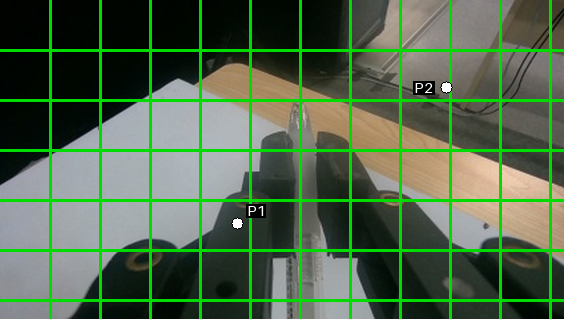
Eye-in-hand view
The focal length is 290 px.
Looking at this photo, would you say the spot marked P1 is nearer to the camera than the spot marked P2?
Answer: Yes.
